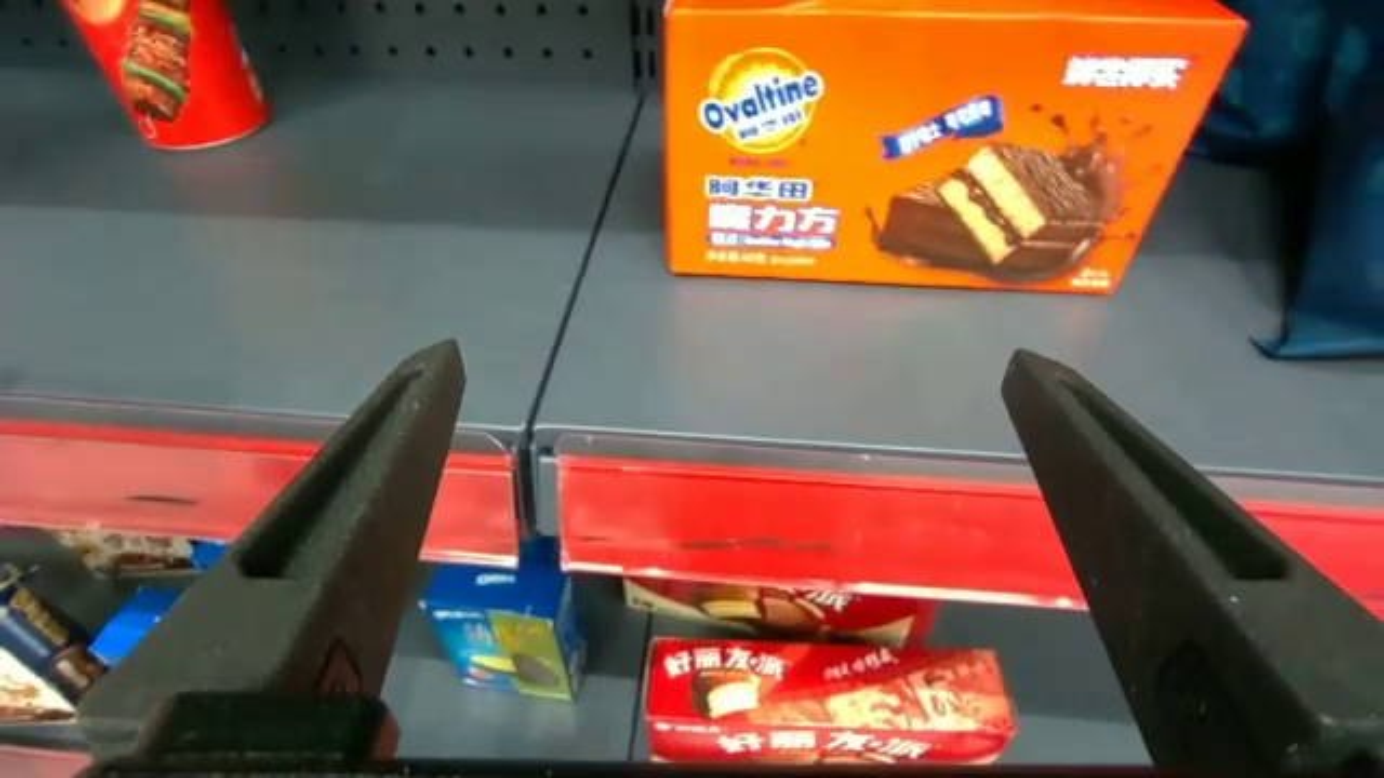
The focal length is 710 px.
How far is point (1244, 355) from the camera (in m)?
0.247
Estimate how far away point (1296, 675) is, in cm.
6.5
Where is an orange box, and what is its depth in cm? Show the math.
Position in the image: (924, 141)
Endpoints: (667, 146), (1183, 146)
Apparent span = 1183 - 667 = 516 px
Physical span ≈ 16.8 cm
Depth = focal length · physical span / apparent span = 710 · 16.8 / 516 = 23.1 cm
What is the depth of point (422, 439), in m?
0.104
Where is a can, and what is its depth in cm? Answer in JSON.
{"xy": [161, 42], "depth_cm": 34.4}
